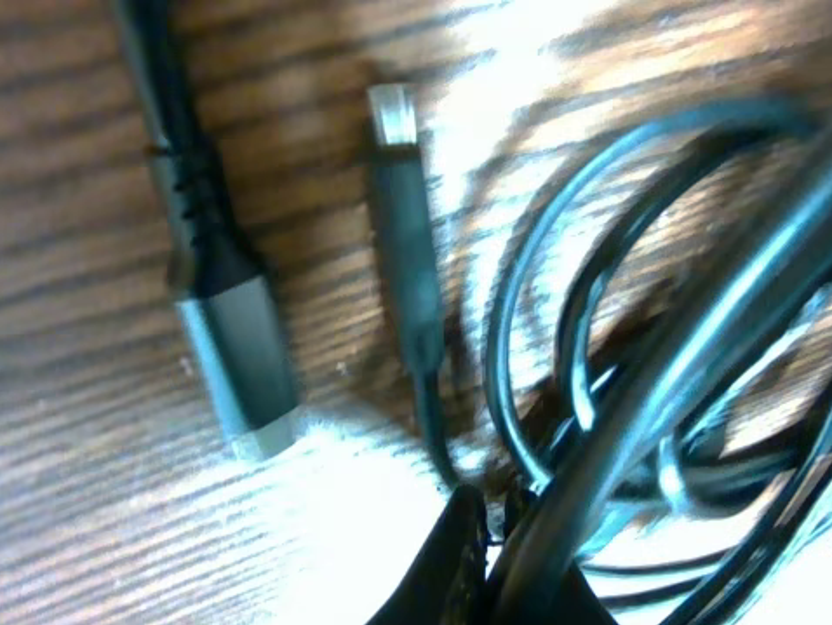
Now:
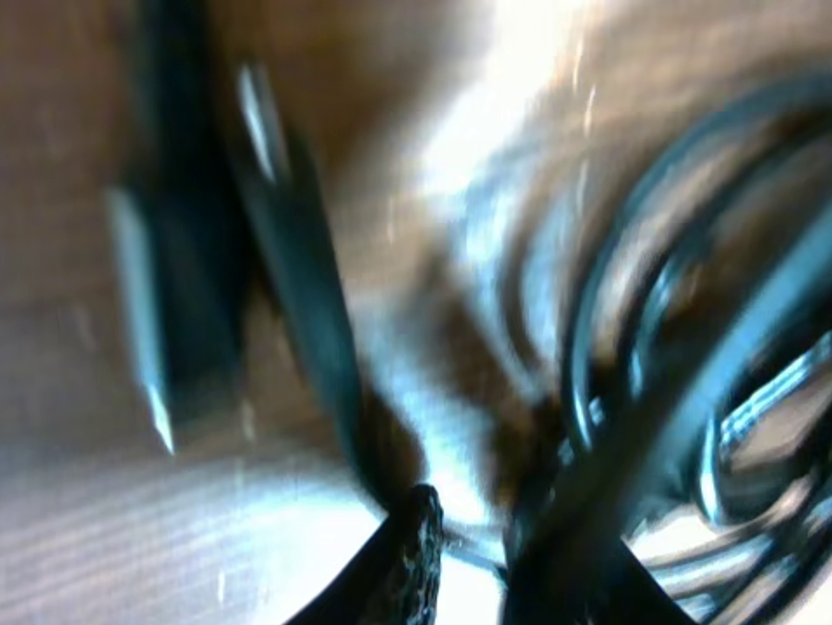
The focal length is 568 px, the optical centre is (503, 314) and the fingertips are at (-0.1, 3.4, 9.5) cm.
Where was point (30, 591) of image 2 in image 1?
[139, 579]
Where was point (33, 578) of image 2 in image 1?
[142, 569]
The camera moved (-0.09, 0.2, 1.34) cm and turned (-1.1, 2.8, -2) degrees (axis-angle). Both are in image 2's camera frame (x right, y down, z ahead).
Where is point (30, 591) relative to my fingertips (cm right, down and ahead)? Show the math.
Match in image 1: (139, 579)
Lens distortion: small
With the camera's turn undone = (139, 579) rotated by (1.1, -2.8, 2) degrees = (93, 561)
Parallax in x = 93 - 30 = 63 px
Pixels from centre = 93 - 503 = -410 px
Depth = (focal length × move right - pixels from centre × move ahead) / parallax = (568 × (-0.09) - (-410) × 1.34) / 63 = (-51.12 - (-549.4)) / 63 = 498.28 / 63 = 7.9 cm
Right of the camera = (x - centre x) × depth / focal length = (30 - 503) × 7.9 / 568 = -6.6 cm
Down from the camera = (y - centre y) × depth / focal length = (591 - 314) × 7.9 / 568 = 3.9 cm
From the fingertips = (right, down, depth) - fingertips = (-6.6, 3.9, 7.9) - (-0.1, 3.4, 9.5) = (-6.5, 0.5, -1.6) cm
Between the fingers? no
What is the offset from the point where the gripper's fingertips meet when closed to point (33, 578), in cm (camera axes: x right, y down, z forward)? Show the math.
Match in image 1: (142, 569)
Lens distortion: small
With the camera's turn undone = (142, 569) rotated by (1.1, -2.8, 2) degrees = (96, 551)
Parallax in x = 96 - 33 = 63 px
Pixels from centre = 96 - 503 = -407 px
Depth = (focal length × move right - pixels from centre × move ahead) / parallax = (568 × (-0.09) - (-407) × 1.34) / 63 = (-51.12 - (-545.38)) / 63 = 494.26 / 63 = 7.8 cm
Right of the camera = (x - centre x) × depth / focal length = (33 - 503) × 7.8 / 568 = -6.5 cm
Down from the camera = (y - centre y) × depth / focal length = (578 - 314) × 7.8 / 568 = 3.6 cm
From the fingertips = (right, down, depth) - fingertips = (-6.5, 3.6, 7.8) - (-0.1, 3.4, 9.5) = (-6.4, 0.2, -1.7) cm
Between the fingers? no
